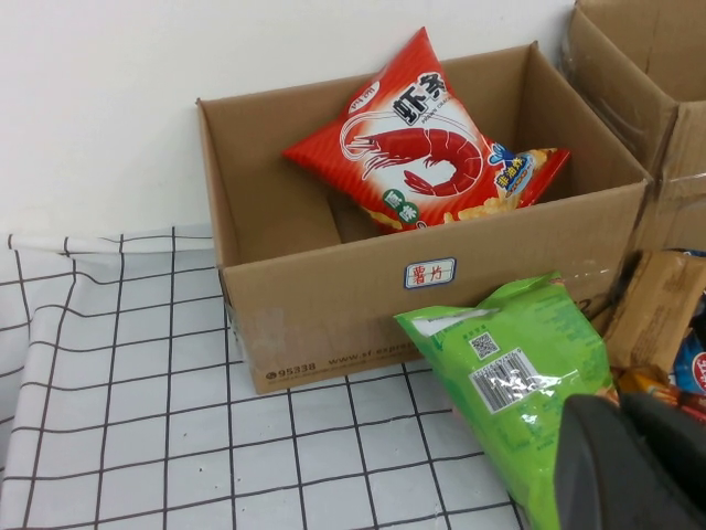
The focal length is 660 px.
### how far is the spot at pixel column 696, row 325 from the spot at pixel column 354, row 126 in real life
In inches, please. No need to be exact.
13 in.

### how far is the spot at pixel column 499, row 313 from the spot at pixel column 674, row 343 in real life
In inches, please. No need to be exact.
6 in.

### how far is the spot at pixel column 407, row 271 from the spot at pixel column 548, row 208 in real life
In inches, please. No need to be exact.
4 in.

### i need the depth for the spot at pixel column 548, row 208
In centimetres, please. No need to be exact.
46 cm.

